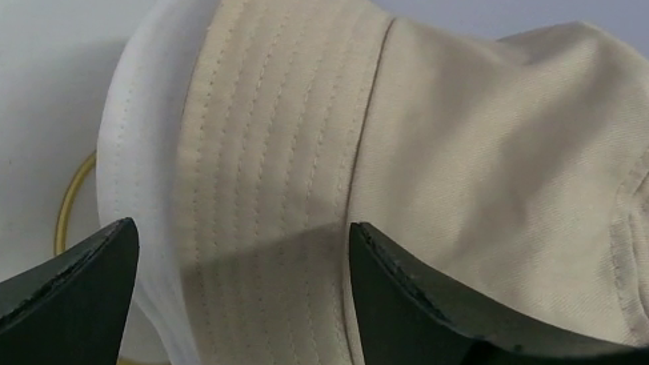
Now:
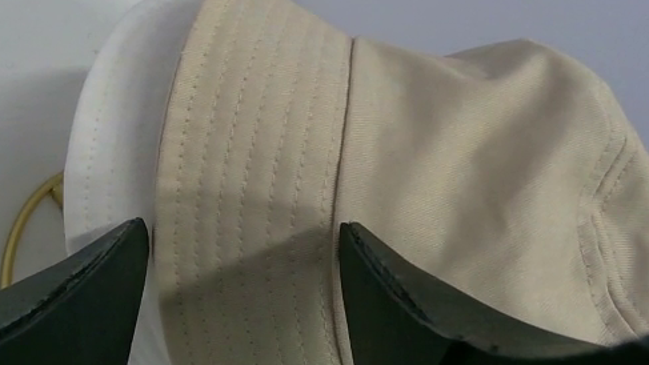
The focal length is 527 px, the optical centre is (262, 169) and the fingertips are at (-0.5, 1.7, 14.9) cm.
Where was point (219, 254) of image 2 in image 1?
[236, 224]
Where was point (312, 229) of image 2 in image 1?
[327, 208]
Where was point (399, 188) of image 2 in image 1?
[419, 172]
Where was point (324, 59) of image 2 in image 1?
[354, 39]
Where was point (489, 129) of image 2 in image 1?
[522, 116]
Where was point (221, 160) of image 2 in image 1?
[241, 134]
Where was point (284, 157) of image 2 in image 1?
[303, 135]
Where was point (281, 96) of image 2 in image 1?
[304, 74]
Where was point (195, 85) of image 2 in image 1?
[218, 60]
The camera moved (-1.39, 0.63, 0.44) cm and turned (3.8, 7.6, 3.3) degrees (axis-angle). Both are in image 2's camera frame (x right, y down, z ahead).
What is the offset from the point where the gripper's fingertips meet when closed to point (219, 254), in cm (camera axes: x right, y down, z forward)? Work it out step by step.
In image 1: (236, 224)
Lens distortion: small
With the camera's turn undone = (236, 224) rotated by (-3.8, -7.6, -3.3) degrees = (169, 264)
Shift in x = 169 - 219 = -50 px
Pixels from centre = 169 - 262 = -93 px
Depth = (focal length * move right - pixels from centre * move ahead) / shift = (527 * (-1.39) - (-93) * 0.44) / (-50) = (-732.53 - (-40.92)) / (-50) = -691.61 / (-50) = 13.8 cm
Right of the camera = (x - centre x) * depth / focal length = (219 - 262) * 13.8 / 527 = -1.1 cm
Down from the camera = (y - centre y) * depth / focal length = (254 - 169) * 13.8 / 527 = 2.2 cm
Offset = (right, down, depth) - fingertips = (-1.1, 2.2, 13.8) - (-0.5, 1.7, 14.9) = (-0.6, 0.5, -1.1) cm
Between the fingers? yes
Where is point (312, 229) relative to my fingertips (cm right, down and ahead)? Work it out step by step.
In image 1: (327, 208)
Lens distortion: small
With the camera's turn undone = (327, 208) rotated by (-3.8, -7.6, -3.3) degrees = (260, 241)
Shift in x = 260 - 312 = -52 px
Pixels from centre = 260 - 262 = -2 px
Depth = (focal length * move right - pixels from centre * move ahead) / shift = (527 * (-1.39) - (-2) * 0.44) / (-52) = (-732.53 - (-0.88)) / (-52) = -731.65 / (-52) = 14.1 cm
Right of the camera = (x - centre x) * depth / focal length = (312 - 262) * 14.1 / 527 = 1.3 cm
Down from the camera = (y - centre y) * depth / focal length = (229 - 169) * 14.1 / 527 = 1.6 cm
Offset = (right, down, depth) - fingertips = (1.3, 1.6, 14.1) - (-0.5, 1.7, 14.9) = (1.8, -0.1, -0.8) cm
Between the fingers? yes
